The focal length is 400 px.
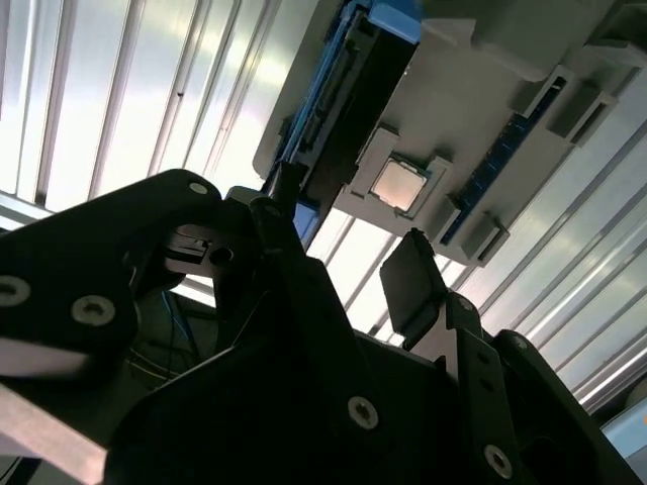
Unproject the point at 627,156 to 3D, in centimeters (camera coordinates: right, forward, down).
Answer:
(23.6, 30.6, -6.5)

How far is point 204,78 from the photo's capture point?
283 mm

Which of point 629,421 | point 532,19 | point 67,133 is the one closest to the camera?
point 532,19

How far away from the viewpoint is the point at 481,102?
28.0cm

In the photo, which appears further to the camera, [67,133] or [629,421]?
[629,421]

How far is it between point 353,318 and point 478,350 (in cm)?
30.0

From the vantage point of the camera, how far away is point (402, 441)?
71 mm

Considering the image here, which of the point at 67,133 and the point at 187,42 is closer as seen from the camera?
the point at 187,42

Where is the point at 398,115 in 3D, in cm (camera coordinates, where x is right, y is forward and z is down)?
(5.5, 28.5, -8.9)

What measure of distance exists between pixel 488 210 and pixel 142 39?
286 mm

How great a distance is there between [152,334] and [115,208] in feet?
5.198

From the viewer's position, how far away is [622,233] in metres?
0.340

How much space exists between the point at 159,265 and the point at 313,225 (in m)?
0.073

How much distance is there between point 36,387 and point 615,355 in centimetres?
50.2

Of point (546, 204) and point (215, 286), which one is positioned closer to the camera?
point (215, 286)

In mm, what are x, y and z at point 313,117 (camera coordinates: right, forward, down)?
(-3, 144, -44)

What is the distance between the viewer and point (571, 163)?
30.9 centimetres

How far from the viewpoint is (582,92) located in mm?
270

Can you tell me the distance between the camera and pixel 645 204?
326 mm

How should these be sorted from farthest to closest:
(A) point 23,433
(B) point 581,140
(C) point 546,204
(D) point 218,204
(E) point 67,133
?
1. (C) point 546,204
2. (E) point 67,133
3. (B) point 581,140
4. (D) point 218,204
5. (A) point 23,433

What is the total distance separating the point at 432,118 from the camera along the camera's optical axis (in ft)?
0.936

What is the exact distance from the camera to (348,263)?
35.9 centimetres

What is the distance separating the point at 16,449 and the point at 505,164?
0.946 ft
